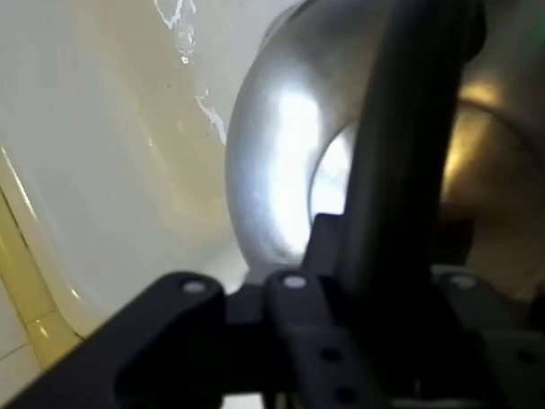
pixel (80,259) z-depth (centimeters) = 55.1
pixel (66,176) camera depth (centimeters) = 56.9
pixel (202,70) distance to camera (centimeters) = 62.5
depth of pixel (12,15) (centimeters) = 58.1
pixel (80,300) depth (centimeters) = 53.9
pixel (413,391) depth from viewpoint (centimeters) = 13.0
